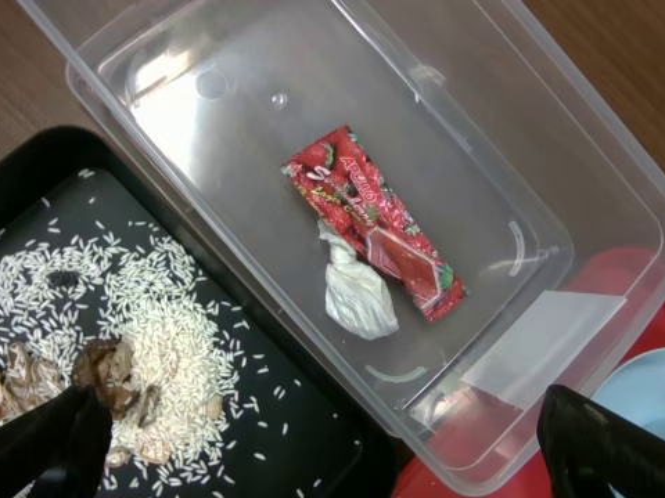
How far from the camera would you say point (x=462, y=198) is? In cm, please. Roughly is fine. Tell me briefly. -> The distance from the camera to point (x=462, y=198) is 32 centimetres.
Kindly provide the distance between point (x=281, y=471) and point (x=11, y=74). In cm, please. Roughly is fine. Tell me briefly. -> A straight line from point (x=281, y=471) to point (x=11, y=74) would be 29 centimetres long.
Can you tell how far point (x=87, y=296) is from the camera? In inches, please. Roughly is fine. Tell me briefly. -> The camera sees point (x=87, y=296) at a depth of 10 inches.
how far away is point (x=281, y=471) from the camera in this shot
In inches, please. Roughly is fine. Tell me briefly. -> In this image, the depth of point (x=281, y=471) is roughly 11 inches.
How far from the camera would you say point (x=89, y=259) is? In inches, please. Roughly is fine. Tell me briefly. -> In camera coordinates, point (x=89, y=259) has a depth of 10 inches.
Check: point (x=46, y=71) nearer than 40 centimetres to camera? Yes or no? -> yes
